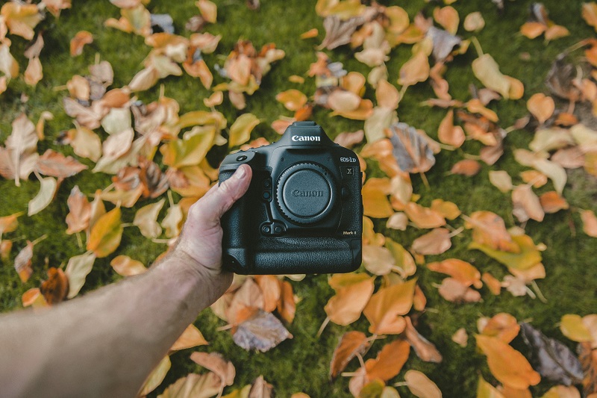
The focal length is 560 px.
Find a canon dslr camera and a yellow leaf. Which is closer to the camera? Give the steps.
Canon dslr camera: pixel (295, 207), depth ~ 68.7 cm
Yellow leaf: pixel (513, 257), depth ~ 89.7 cm
Comparison: 68.7 < 89.7
Closer: canon dslr camera
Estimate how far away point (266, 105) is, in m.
0.993
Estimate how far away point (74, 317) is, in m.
0.605
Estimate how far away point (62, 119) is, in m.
0.995
